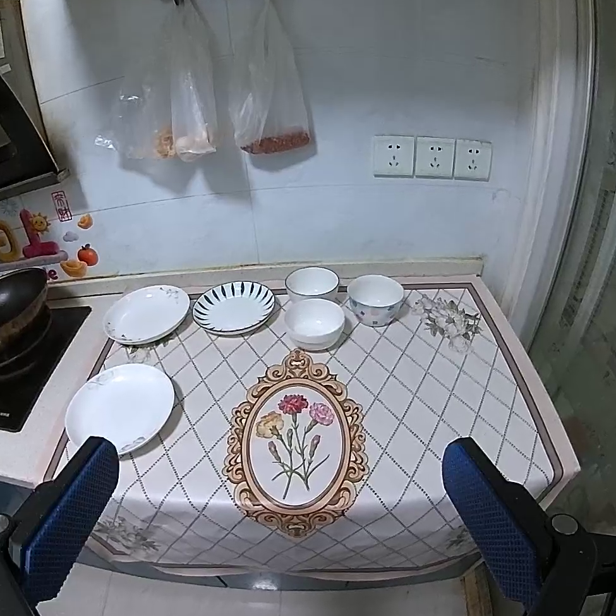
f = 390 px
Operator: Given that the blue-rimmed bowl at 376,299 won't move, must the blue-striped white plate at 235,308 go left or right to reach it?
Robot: Right
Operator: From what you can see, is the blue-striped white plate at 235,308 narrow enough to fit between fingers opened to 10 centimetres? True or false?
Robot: False
